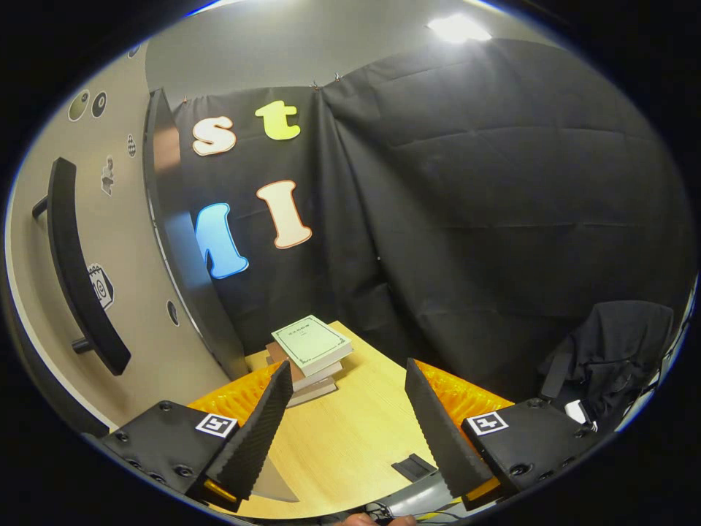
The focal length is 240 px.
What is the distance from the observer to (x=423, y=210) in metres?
0.75

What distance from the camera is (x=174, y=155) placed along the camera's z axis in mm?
425

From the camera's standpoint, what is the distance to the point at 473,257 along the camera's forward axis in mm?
678

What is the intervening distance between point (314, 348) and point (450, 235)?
0.58 meters

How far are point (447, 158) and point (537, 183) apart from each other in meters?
0.30

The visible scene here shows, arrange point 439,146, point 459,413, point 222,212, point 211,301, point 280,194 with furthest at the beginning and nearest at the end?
1. point 280,194
2. point 222,212
3. point 439,146
4. point 211,301
5. point 459,413

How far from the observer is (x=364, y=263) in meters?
0.99

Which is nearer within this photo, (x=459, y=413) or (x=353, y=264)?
(x=459, y=413)

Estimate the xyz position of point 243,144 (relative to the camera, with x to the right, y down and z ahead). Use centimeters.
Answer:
(-45.4, -58.0, 80.3)

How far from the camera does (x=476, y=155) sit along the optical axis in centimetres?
57.8

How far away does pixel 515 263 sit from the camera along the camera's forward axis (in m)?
0.59

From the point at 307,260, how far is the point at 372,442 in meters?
0.80

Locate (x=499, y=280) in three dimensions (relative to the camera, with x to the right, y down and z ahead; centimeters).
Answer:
(47.5, 5.9, 63.6)

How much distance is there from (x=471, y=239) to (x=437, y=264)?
0.16 m

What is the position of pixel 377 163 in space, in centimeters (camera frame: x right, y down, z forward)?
(10.6, -43.4, 81.6)

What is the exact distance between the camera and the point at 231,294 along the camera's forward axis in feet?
2.62

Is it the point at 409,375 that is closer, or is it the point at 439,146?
the point at 409,375

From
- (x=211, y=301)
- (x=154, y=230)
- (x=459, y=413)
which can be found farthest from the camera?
(x=211, y=301)

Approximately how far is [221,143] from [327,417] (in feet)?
3.86

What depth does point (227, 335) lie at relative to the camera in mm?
542

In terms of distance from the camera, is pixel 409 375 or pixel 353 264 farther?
pixel 353 264

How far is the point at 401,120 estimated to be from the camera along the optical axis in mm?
695

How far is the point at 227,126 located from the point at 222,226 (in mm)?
532
